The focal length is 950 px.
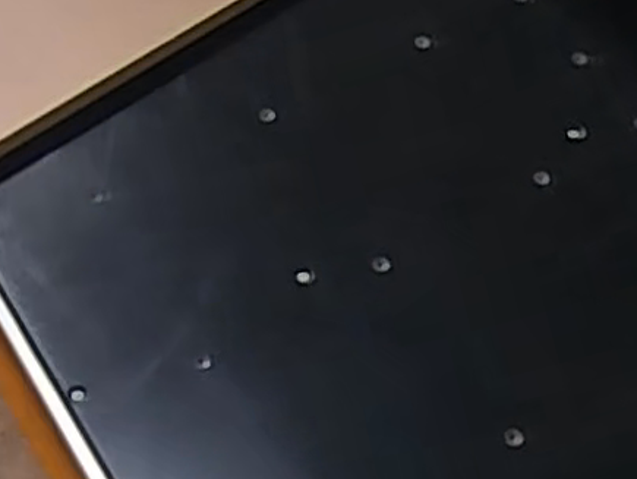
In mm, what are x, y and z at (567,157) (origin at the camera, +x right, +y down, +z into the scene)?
(174, -56, 709)

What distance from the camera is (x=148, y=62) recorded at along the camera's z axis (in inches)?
27.22

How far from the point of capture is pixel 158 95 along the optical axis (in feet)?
2.254

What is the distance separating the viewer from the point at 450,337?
62.3 cm

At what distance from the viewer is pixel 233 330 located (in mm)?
613

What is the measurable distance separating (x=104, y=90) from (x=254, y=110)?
10.8cm

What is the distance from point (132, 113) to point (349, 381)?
245mm

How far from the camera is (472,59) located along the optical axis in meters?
0.738

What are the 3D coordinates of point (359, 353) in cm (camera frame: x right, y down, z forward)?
(2.6, 7.4, 61.0)

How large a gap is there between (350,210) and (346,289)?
0.064 metres

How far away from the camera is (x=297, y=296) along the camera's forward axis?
0.632 metres

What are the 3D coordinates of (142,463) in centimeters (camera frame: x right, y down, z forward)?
(-10.6, 13.6, 55.5)

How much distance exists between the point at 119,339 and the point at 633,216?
0.364 metres

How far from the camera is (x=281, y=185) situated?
675 millimetres

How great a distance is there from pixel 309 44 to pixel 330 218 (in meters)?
0.146

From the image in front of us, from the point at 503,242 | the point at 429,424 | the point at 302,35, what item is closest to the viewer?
the point at 429,424

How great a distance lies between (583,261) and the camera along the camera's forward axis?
665mm

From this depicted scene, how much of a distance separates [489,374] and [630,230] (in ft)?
0.511

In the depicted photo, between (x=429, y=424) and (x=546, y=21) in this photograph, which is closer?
(x=429, y=424)

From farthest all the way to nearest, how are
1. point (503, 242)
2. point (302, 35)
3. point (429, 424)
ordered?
1. point (302, 35)
2. point (503, 242)
3. point (429, 424)

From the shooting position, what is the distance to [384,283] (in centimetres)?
64.1

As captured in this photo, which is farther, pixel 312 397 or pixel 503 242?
pixel 503 242

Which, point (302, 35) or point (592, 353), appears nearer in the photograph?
point (592, 353)
